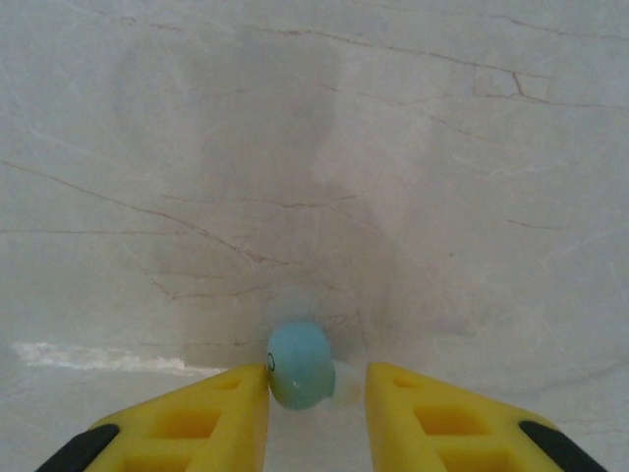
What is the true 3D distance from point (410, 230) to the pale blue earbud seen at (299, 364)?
4.0 centimeters
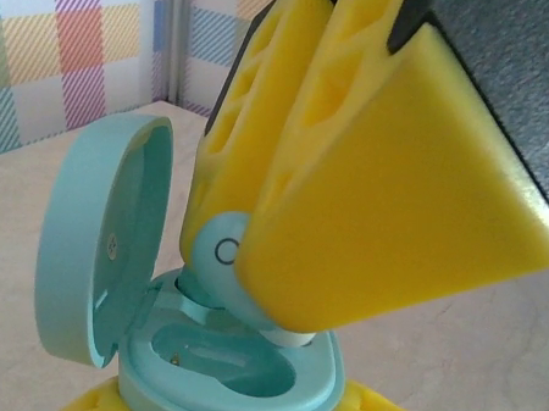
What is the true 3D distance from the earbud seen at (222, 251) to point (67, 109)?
76.4 centimeters
